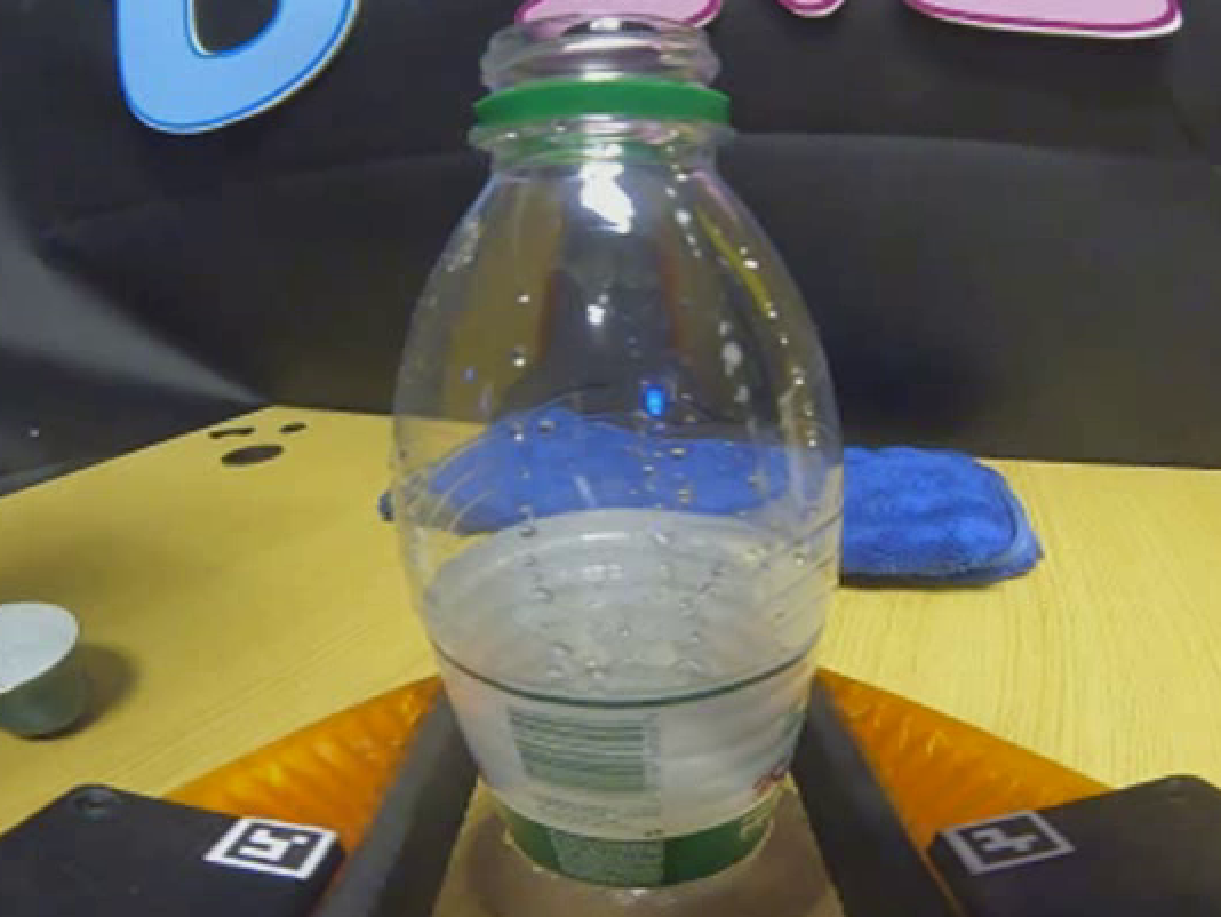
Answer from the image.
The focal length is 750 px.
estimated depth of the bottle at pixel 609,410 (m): 0.090
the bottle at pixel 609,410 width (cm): 6.2
